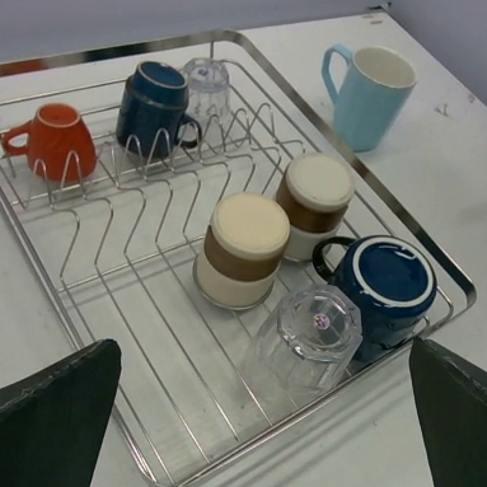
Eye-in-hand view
### Suppose a robot drags the orange mug at column 57, row 149 a little to the right. Relative to the image, is that away from the centre or toward the centre?
A) toward the centre
B) away from the centre
A)

### Which way would a fan aimed from the light blue mug at column 379, row 79 at the orange mug at column 57, row 149 push the air, right or left as seen by the camera?
A) right
B) left
B)

### When adding a border on one side to centre the light blue mug at column 379, row 79, which side is left without a border, right or left?
A) left
B) right
A)

### Pushing it away from the image centre, which direction does the dark blue mug at column 383, row 272 go: right or left?
A) right
B) left
A)

